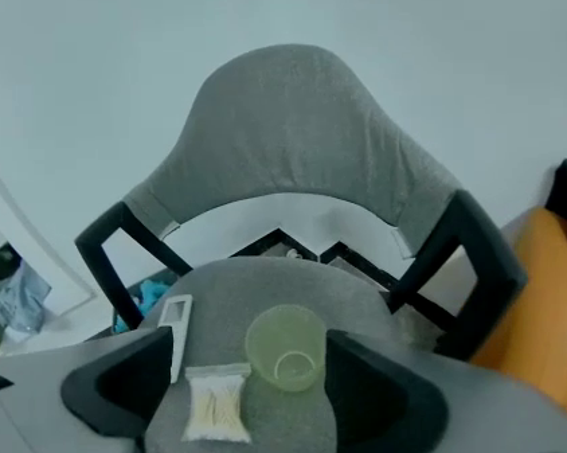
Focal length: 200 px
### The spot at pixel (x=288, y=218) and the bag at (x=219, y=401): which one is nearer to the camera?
the bag at (x=219, y=401)

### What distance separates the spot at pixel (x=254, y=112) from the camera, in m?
around 0.344 m

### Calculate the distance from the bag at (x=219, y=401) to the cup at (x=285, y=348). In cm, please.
around 10.9 cm

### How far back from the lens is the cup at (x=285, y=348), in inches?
around 10.1 in

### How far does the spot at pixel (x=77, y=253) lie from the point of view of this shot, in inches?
around 18.9 in

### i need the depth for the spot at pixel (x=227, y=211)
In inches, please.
around 31.8 in

